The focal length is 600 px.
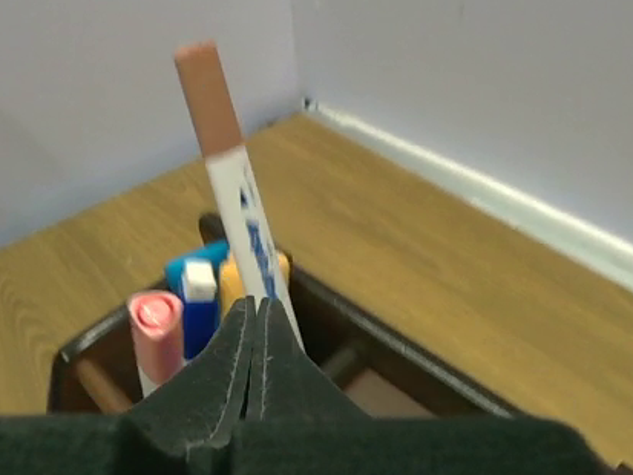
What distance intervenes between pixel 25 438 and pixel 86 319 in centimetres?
40.5

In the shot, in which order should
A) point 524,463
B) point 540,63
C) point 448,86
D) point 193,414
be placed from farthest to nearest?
point 448,86
point 540,63
point 193,414
point 524,463

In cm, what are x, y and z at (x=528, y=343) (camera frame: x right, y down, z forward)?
(12.4, 6.3, 36.0)

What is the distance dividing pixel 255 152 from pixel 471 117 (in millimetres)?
196

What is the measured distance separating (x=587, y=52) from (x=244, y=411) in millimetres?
386

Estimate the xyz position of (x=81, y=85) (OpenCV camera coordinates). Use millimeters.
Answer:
(-208, -135, 520)

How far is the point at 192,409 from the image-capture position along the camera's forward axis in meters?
0.081

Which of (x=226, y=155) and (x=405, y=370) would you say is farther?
(x=405, y=370)

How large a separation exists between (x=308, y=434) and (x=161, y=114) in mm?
584

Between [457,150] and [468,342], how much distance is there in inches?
8.36

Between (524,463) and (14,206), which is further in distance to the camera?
(14,206)

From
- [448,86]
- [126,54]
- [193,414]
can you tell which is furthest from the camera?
[126,54]

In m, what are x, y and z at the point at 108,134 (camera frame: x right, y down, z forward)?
(-0.197, -0.097, 0.556)

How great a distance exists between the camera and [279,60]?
64.1cm

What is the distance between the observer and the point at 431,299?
395 millimetres

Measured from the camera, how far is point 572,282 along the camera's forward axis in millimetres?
394

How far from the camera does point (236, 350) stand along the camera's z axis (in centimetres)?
10.8

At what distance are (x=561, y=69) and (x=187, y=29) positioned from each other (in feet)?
1.091

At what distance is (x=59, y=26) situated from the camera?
48.6 centimetres

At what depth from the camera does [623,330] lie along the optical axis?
0.362m

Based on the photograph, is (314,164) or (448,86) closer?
(448,86)

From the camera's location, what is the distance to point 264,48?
621 millimetres

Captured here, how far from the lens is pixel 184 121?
60.1 centimetres
